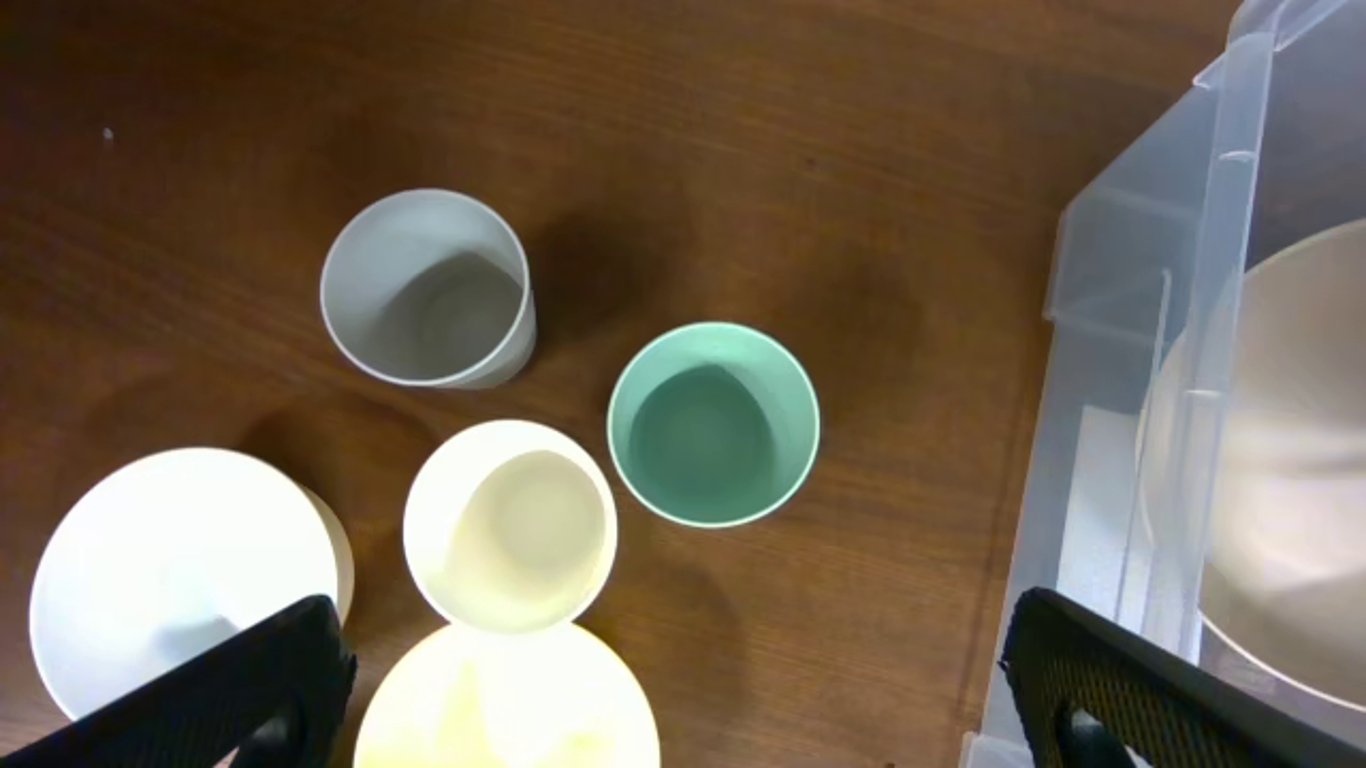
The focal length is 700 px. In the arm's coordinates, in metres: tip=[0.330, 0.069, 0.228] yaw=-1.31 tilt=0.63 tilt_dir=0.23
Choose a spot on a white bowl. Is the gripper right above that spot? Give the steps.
White bowl: pixel (197, 542)
Where the gripper would land: (668, 544)
Error right in the picture ≈ -0.219 m
Error up in the picture ≈ -0.003 m
Picture right, in the arm's axes = (cos(yaw), sin(yaw)) = (cos(-1.31), sin(-1.31)) = (0.258, -0.966)
Picture up, in the arm's axes = (-sin(yaw), cos(yaw)) = (0.966, 0.258)
Move = error right × picture right + error up × picture up = -0.219 × (0.258, -0.966) + (-0.003) × (0.966, 0.258) = (-0.059, 0.211) m
Target = tip + move = (0.330, 0.069) + (-0.059, 0.211) = (0.271, 0.280) m
Distance to move = √((-0.059)² + 0.211²) = 0.219 m
Lined up (within 0.02 m)? 0.219 ≥ 0.02, so no
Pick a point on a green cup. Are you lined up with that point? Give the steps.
Green cup: pixel (713, 412)
Where the gripper would land: (668, 544)
Error right in the picture ≈ 0.021 m
Error up in the picture ≈ 0.063 m
Picture right, in the arm's axes = (cos(yaw), sin(yaw)) = (cos(-1.31), sin(-1.31)) = (0.258, -0.966)
Picture up, in the arm's axes = (-sin(yaw), cos(yaw)) = (0.966, 0.258)
Move = error right × picture right + error up × picture up = 0.021 × (0.258, -0.966) + 0.063 × (0.966, 0.258) = (0.066, -0.004) m
Target = tip + move = (0.330, 0.069) + (0.066, -0.004) = (0.396, 0.065) m
Distance to move = √(0.066² + (-0.004)²) = 0.066 m
Lined up (within 0.02 m)? 0.066 ≥ 0.02, so no
